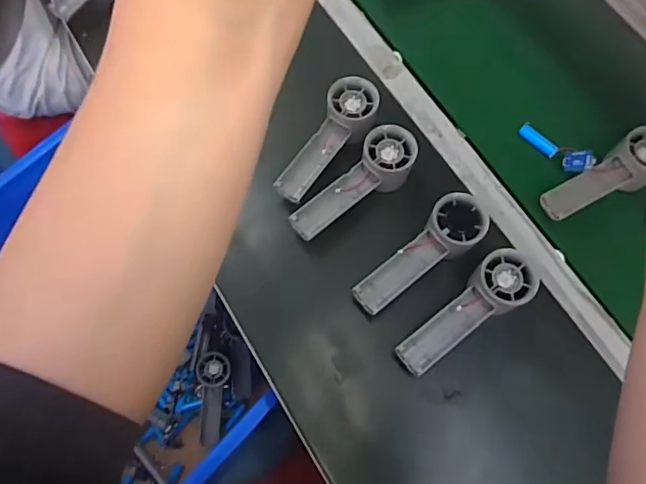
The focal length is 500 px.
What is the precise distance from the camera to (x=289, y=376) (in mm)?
519

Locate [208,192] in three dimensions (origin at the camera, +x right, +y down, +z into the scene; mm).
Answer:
(-39, -17, 172)

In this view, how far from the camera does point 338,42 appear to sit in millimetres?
658

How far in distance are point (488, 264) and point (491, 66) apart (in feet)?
0.944

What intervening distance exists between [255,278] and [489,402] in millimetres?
273

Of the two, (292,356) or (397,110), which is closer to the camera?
(292,356)

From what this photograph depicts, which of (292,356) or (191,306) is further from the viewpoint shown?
(292,356)

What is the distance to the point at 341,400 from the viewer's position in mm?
518

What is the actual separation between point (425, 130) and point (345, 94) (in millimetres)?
109

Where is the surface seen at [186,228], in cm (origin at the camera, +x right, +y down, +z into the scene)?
(-4.6, -0.5, 16.9)

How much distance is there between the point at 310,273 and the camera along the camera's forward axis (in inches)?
21.86

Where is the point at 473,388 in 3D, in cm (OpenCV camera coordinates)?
(15.4, 15.0, 51.3)

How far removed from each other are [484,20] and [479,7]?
0.021 meters

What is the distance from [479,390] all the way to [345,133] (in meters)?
0.312

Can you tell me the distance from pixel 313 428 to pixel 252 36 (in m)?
0.418

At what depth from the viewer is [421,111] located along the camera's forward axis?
0.614m

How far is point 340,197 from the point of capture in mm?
547

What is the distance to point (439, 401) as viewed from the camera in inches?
20.31

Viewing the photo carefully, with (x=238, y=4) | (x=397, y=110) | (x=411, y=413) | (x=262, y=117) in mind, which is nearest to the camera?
(x=238, y=4)

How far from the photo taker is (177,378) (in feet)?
2.752

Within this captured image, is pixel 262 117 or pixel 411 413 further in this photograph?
pixel 411 413

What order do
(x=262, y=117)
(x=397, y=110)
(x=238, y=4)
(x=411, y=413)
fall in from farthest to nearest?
(x=397, y=110), (x=411, y=413), (x=262, y=117), (x=238, y=4)

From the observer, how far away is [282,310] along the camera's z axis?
0.540 metres
